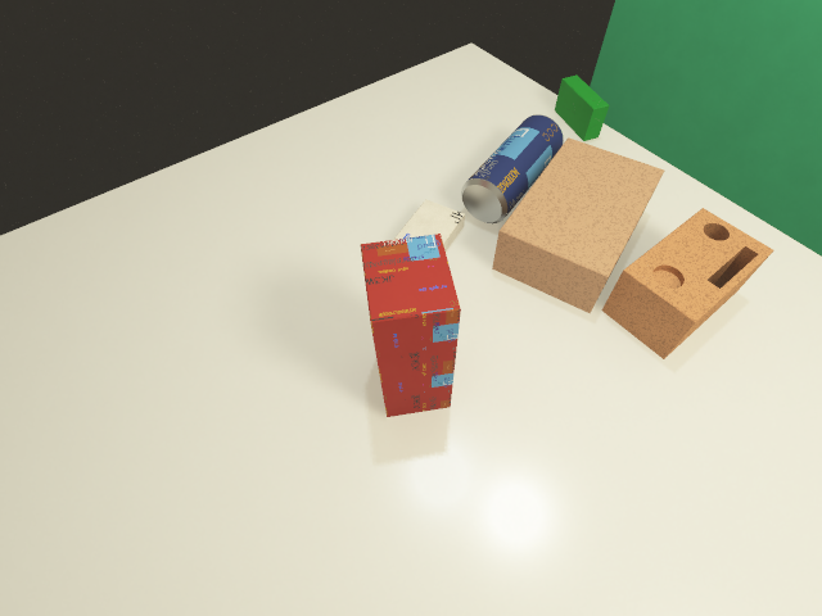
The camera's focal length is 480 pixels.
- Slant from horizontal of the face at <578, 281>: 90°
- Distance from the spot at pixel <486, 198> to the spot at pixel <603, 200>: 10.7 centimeters
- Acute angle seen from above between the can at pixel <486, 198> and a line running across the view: 55°
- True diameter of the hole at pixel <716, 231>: 2.1 centimeters
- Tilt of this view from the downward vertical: 35°
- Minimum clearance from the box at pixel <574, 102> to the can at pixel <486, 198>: 5.3 centimeters
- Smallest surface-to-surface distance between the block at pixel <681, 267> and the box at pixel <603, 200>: 0.7 centimeters
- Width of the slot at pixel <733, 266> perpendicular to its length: 1.2 centimeters
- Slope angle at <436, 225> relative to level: 0°
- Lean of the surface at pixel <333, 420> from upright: 90°
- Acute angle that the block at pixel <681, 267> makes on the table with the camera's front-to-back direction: 54°
